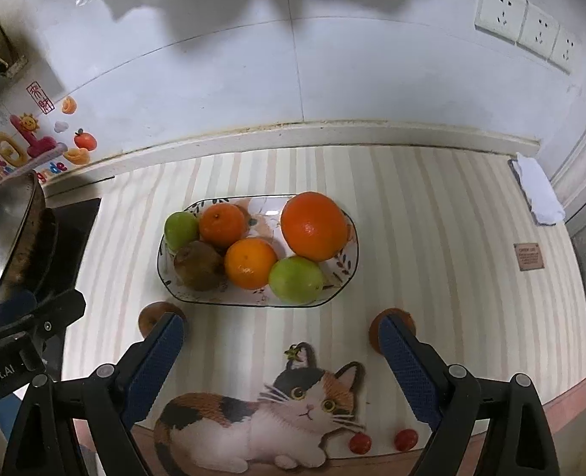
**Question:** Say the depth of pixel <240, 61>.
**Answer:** 31.0 centimeters

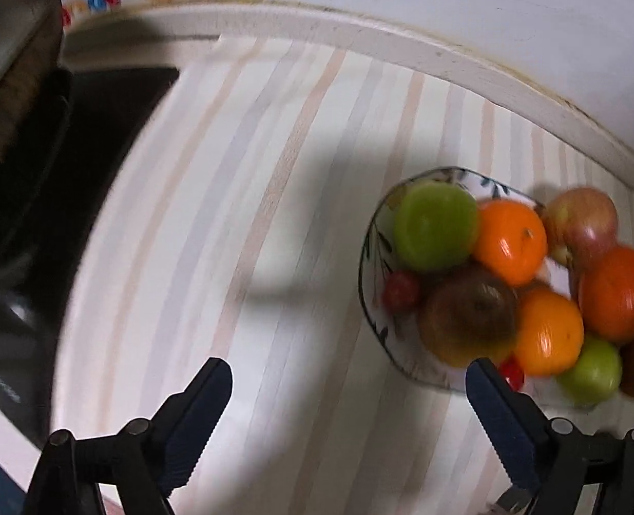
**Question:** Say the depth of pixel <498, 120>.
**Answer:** 26.4 centimeters

